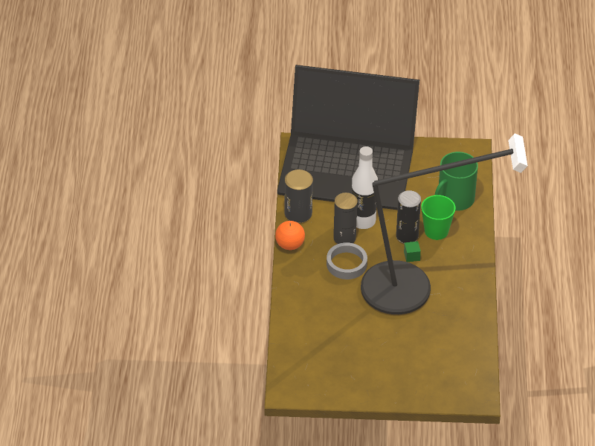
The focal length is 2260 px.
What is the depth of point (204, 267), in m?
6.099
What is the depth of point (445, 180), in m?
5.346
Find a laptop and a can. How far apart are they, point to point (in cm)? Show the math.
Laptop: pixel (349, 125), depth ≈ 553.2 cm
Can: pixel (345, 218), depth ≈ 525.3 cm
Offset in the image plane ≈ 22.7 cm
Depth offset = 553.2 − 525.3 = 27.9 cm
Distance = √(offset in the image plane² + depth offset²) = √(22.7² + 27.9²) = 36.0 cm
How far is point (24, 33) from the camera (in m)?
6.742
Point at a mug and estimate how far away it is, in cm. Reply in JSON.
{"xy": [458, 181], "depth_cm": 533.6}
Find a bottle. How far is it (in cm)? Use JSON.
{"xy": [364, 189], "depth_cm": 526.9}
